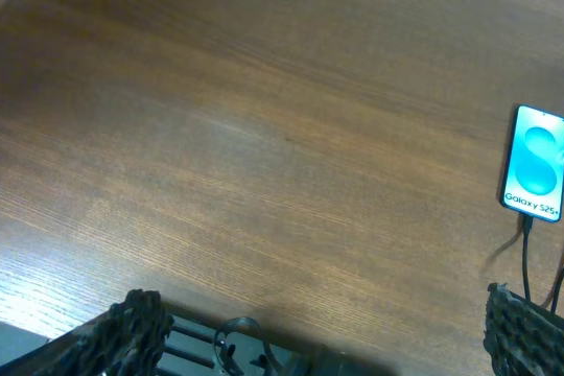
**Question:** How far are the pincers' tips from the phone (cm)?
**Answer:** 42.7 cm.

